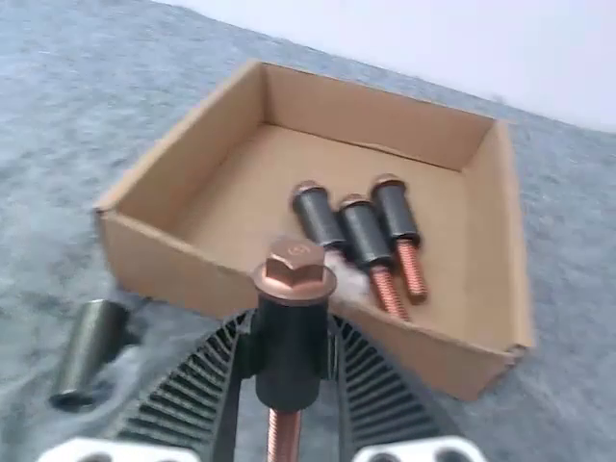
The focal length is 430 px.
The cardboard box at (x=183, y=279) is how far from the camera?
Approximately 16.3 centimeters.

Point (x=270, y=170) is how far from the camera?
Approximately 25.0 centimeters.

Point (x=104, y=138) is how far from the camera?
Approximately 25.5 centimeters.

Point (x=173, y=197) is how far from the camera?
Approximately 20.0 centimeters.

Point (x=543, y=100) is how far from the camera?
Approximately 35.4 centimeters.

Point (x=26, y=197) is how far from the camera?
Approximately 21.2 centimeters.

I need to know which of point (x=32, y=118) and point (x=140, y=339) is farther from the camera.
Point (x=32, y=118).

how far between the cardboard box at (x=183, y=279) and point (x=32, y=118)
Approximately 17.6 centimeters.

